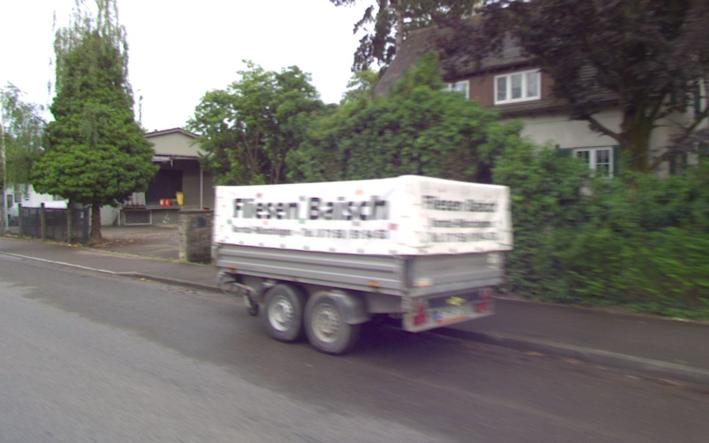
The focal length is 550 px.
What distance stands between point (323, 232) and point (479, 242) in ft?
5.33

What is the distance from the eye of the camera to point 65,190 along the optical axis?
758 inches

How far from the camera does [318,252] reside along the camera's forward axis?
578cm

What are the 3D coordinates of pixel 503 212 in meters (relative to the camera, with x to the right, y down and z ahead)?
(1.65, -0.10, 6.02)

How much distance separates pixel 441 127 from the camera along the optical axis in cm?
918

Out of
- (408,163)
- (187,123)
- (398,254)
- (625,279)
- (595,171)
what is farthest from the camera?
(187,123)

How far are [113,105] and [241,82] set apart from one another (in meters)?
8.58

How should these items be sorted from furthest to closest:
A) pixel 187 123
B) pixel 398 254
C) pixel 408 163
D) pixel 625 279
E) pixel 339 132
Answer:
pixel 187 123, pixel 339 132, pixel 408 163, pixel 625 279, pixel 398 254

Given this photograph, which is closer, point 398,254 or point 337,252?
point 398,254

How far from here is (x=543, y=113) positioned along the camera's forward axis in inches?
686

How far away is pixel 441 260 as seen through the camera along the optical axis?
5155 mm

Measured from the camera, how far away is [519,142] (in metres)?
8.49

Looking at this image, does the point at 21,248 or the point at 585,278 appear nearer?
the point at 585,278

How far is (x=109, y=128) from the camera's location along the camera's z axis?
20.0 metres

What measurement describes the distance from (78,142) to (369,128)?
14102 mm

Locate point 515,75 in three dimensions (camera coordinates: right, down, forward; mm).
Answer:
(5501, -4846, 18310)

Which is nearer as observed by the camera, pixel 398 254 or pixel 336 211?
pixel 398 254

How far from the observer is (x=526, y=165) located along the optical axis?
8.15 meters

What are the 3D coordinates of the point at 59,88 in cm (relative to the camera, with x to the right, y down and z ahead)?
(-1073, -473, 1981)

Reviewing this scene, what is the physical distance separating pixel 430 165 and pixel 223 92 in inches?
315

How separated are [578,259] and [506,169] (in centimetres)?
169

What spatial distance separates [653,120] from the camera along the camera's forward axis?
12.4 metres

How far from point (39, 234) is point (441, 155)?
21.1 metres
